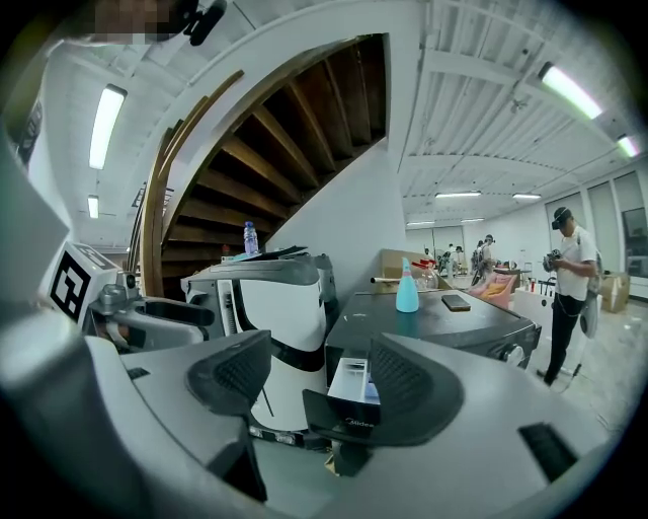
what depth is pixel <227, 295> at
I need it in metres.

Around 0.54m.

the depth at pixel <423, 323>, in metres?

That's 0.39m.

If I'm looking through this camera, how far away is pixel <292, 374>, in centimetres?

Roughly 51cm.

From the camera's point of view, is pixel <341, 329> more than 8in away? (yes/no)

yes

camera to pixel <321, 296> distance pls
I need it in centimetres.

It's about 81cm away.

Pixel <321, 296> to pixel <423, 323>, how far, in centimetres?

Roughly 53cm.

